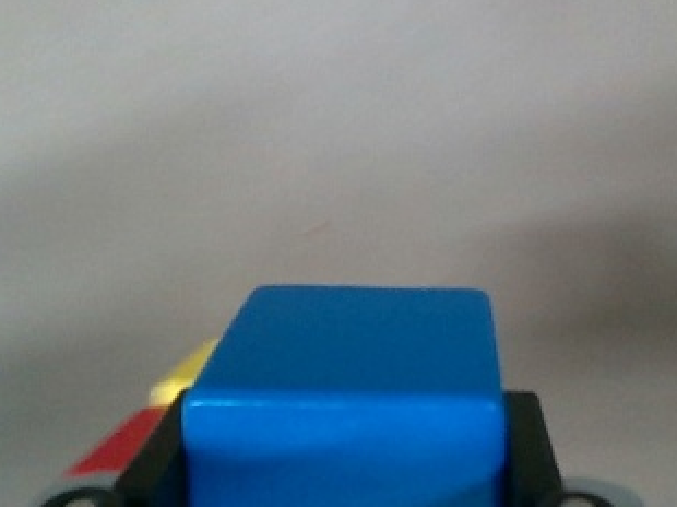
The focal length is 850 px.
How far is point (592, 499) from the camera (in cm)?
11.6
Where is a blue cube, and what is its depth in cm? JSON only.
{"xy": [348, 405], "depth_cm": 13.0}
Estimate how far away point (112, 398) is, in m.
0.36
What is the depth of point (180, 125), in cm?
33.8
